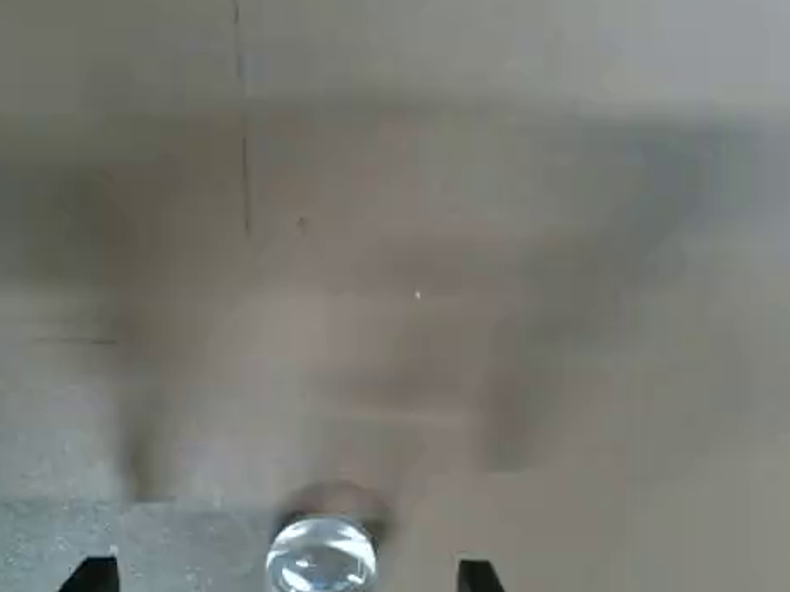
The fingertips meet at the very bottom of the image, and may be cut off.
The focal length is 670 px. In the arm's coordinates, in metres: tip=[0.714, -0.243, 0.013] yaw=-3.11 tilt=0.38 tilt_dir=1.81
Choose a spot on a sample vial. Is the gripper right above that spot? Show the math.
Sample vial: at (319, 560)
Spot straight below the gripper: (290, 549)
Gap right in the picture ≈ 0.008 m
Gap up in the picture ≈ -0.004 m
Picture right, in the arm's axes = (cos(yaw), sin(yaw)) = (cos(-3.11), sin(-3.11)) = (-1.000, -0.032)
Picture up, in the arm's axes = (-sin(yaw), cos(yaw)) = (0.032, -1.000)
Move = gap right * picture right + gap up * picture up = 0.008 * (-1.000, -0.032) + (-0.004) * (0.032, -1.000) = (-0.008, 0.004) m
Goal = tip + move = (0.714, -0.243) + (-0.008, 0.004) = (0.706, -0.239) m
Distance to move = sqrt((-0.008)^2 + 0.004^2) = 0.009 m
Lined up (within 0.02 m)? 0.009 < 0.02, so yes
